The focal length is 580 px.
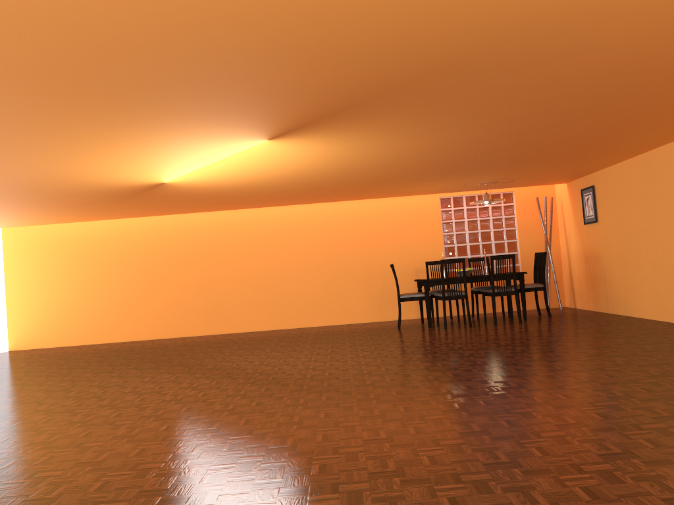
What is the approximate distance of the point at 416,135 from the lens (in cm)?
433

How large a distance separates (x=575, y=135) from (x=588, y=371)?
209 cm

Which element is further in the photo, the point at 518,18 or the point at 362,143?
the point at 362,143

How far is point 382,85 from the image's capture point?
122 inches

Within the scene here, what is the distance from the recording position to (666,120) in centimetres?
451

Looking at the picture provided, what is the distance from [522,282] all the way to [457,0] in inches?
207

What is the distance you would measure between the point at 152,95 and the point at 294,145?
152 cm

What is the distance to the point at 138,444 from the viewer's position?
2.79 meters

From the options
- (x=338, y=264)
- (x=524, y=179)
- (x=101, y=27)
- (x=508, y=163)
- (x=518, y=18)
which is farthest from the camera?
(x=338, y=264)

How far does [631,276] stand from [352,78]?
4826 mm

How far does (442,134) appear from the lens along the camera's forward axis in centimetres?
437

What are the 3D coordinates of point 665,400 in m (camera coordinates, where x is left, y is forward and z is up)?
(-1.59, 2.83, -0.72)

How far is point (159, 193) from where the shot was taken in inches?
240

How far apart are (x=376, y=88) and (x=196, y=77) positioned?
0.96 meters

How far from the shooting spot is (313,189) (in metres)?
6.68

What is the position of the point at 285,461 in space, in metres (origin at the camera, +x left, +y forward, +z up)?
(0.21, 2.34, -0.84)

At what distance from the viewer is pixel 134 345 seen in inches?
303

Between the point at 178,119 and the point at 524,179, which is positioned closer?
the point at 178,119

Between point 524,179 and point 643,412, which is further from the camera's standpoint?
point 524,179

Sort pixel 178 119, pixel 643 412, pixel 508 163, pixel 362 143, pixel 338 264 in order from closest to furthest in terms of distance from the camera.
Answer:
1. pixel 643 412
2. pixel 178 119
3. pixel 362 143
4. pixel 508 163
5. pixel 338 264

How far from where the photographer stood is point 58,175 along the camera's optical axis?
4.75m

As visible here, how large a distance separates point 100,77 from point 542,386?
111 inches

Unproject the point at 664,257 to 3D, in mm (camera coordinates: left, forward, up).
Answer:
(-3220, 5740, -49)
